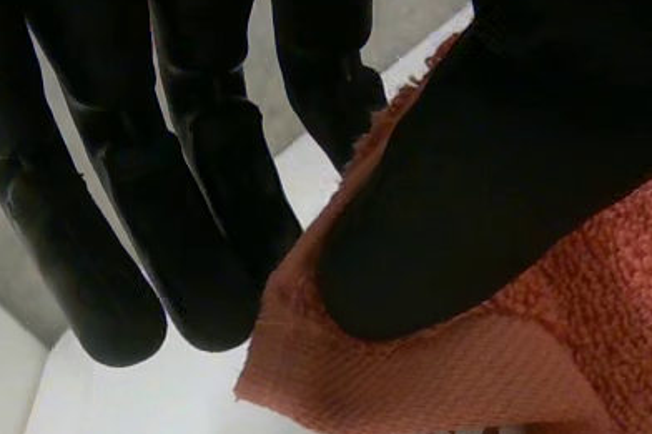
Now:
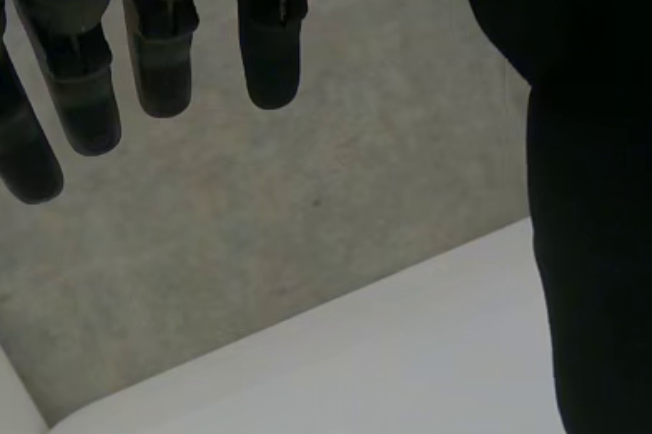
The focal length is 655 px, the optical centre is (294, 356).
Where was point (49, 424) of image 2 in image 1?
[47, 347]
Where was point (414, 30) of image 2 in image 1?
out of view
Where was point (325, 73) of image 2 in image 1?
out of view
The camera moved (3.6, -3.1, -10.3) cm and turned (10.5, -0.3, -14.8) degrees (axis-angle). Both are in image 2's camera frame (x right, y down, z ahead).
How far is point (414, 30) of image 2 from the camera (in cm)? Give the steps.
Match in image 1: out of view, so can't triangulate
Depth ≈ 62.6 cm
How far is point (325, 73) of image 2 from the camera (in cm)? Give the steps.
Match in image 1: out of view, so can't triangulate
Depth ≈ 63.0 cm
